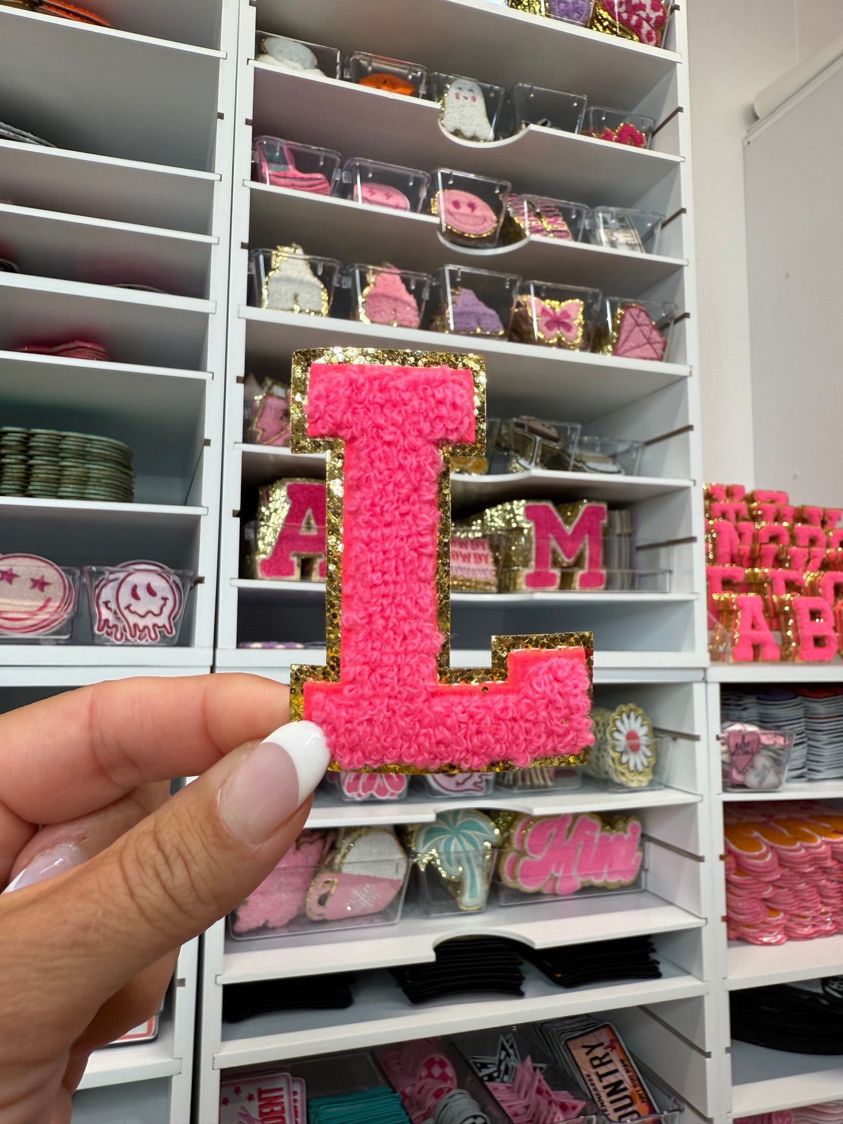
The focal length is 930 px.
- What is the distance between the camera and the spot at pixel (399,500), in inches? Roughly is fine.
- 11in
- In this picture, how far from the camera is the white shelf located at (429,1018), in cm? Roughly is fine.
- 64cm
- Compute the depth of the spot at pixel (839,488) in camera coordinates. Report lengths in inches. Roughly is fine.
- 37in
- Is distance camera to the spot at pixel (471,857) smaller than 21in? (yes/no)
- no
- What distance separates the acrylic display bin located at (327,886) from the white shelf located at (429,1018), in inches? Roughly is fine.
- 4in
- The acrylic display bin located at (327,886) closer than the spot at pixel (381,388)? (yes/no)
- no
